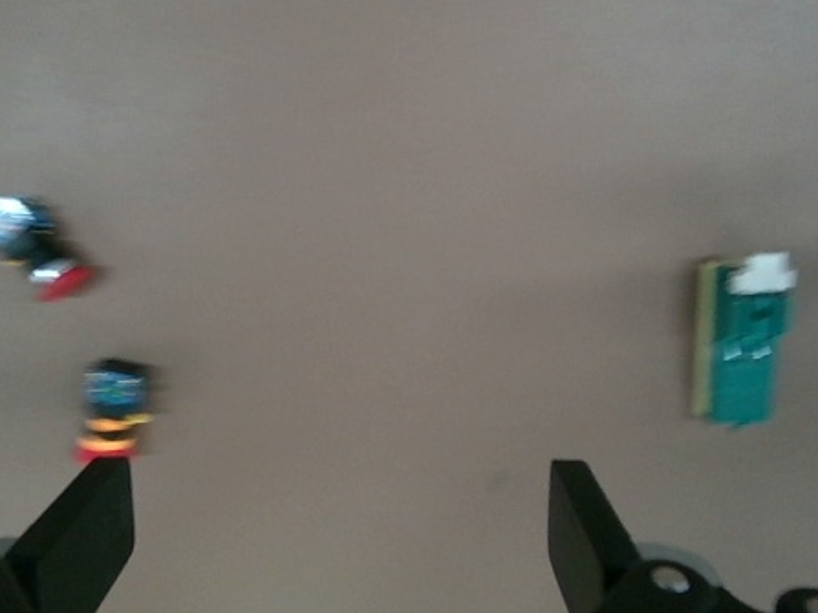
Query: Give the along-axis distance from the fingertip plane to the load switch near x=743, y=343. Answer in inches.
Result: 13.7
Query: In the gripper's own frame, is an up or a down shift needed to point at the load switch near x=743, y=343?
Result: down
